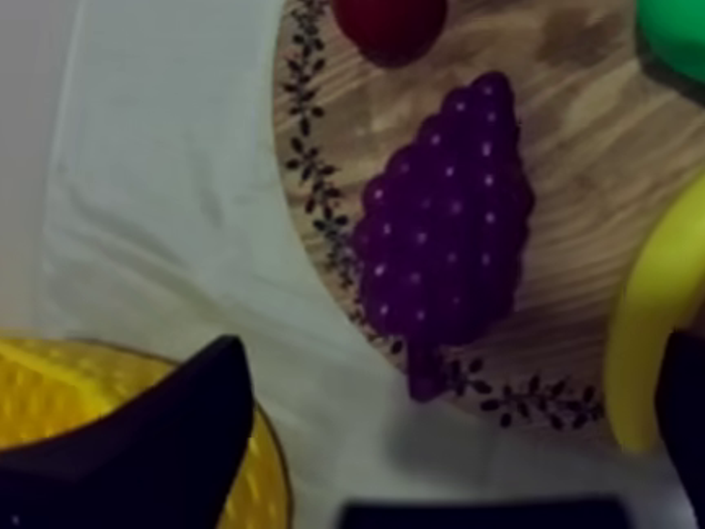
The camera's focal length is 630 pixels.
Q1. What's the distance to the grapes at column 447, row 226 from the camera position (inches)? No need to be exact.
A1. That's 10 inches.

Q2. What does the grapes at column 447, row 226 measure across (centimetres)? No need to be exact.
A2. About 7 centimetres, judging by the image.

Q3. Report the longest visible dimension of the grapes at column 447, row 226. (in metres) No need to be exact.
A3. Roughly 0.13 metres at its longest.

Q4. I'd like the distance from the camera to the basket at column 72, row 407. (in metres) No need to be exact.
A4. The camera is 0.42 metres from the basket at column 72, row 407.

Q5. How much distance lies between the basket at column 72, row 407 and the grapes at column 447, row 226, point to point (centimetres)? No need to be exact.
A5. About 37 centimetres, straight-line.

